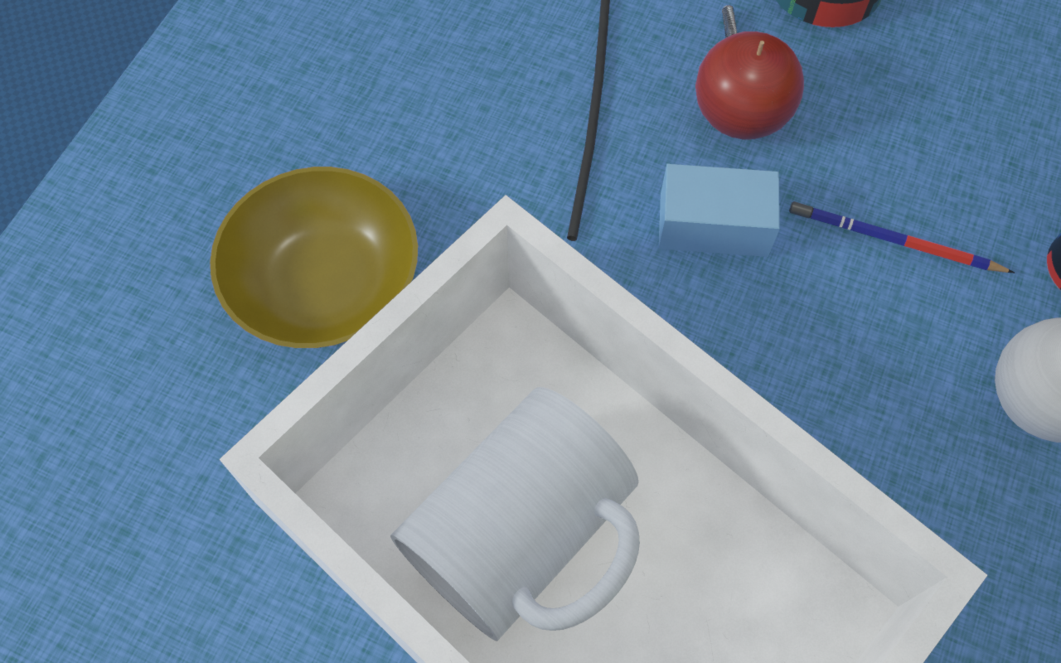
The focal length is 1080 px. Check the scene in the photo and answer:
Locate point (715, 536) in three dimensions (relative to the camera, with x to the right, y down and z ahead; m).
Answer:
(0.098, 0.109, 0.571)

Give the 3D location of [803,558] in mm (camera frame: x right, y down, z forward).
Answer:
(143, 119, 567)

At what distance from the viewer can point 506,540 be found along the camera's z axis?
50.0 cm

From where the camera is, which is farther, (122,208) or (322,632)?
(122,208)

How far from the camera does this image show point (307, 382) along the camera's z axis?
531 millimetres

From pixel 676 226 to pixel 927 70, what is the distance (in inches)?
8.72

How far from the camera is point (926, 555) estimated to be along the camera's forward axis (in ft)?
1.624

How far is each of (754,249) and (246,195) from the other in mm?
299

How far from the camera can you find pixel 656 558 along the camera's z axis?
566 mm

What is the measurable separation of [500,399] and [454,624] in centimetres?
12.6

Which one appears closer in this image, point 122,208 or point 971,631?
point 971,631

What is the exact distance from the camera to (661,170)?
2.203 feet

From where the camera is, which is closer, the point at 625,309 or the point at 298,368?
the point at 625,309

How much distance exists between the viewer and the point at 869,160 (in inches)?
26.56

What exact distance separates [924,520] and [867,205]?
19.7 cm

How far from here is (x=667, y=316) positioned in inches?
24.77

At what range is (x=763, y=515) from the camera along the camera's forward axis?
576mm

